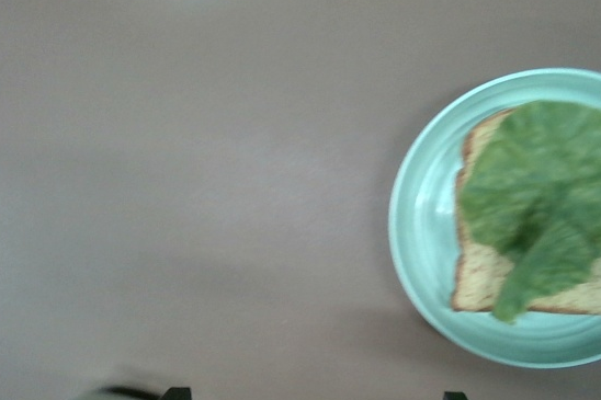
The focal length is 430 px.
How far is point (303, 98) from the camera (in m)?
0.333
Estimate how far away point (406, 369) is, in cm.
33.5
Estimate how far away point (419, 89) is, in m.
0.314
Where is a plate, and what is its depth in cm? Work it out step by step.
Position in the image: (542, 341)
Opposite edges: (540, 69), (540, 367)
Size in the image = 367 − 69 = 298 px
True size ≈ 19.8 cm
Distance from the camera = focal length × true size ÷ size in the image = 430 × 19.8 ÷ 298 = 28.6 cm
